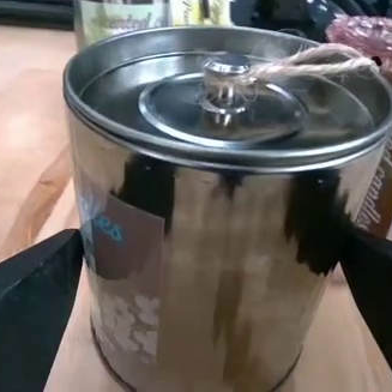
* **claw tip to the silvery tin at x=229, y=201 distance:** 0.042 m
